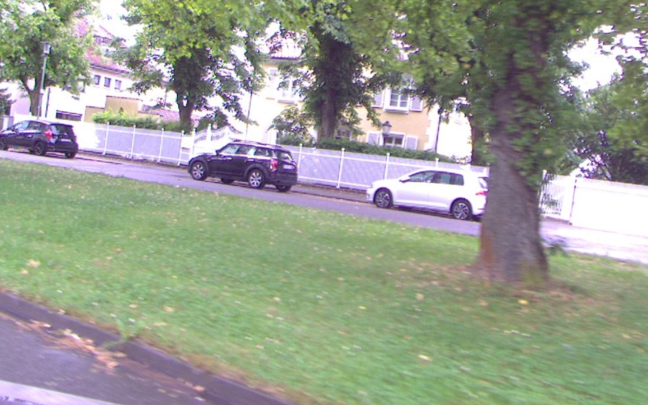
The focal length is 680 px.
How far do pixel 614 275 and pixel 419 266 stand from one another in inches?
140

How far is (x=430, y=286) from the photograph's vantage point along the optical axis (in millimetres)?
7365

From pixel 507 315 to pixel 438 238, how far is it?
589cm

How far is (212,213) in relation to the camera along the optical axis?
41.0 ft

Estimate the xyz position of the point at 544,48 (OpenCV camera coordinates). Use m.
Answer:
(2.50, -1.68, 7.48)

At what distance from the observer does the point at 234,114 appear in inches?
1479

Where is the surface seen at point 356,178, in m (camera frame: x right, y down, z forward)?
(1.39, -0.95, 27.79)

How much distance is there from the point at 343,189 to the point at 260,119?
1569cm

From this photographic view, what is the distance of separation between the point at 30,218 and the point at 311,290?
5.81m

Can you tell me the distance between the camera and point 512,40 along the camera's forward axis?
710 cm

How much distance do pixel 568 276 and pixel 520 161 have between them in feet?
7.58

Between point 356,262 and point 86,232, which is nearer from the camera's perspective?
point 356,262

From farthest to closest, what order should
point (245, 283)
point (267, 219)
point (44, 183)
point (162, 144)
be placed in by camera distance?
point (162, 144) > point (44, 183) > point (267, 219) > point (245, 283)

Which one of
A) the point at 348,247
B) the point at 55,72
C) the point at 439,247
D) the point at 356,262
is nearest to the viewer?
the point at 356,262

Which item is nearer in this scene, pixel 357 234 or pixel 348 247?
pixel 348 247

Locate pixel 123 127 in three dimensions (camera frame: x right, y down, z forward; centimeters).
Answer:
(-1010, -368, 3520)

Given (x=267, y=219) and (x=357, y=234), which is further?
(x=267, y=219)

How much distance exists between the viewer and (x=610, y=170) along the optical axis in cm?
3422

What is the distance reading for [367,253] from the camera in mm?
9188

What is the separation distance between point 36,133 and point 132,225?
22185mm

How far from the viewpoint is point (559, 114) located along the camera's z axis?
7.93 meters

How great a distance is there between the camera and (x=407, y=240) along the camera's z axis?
38.2ft

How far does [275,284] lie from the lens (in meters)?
7.32
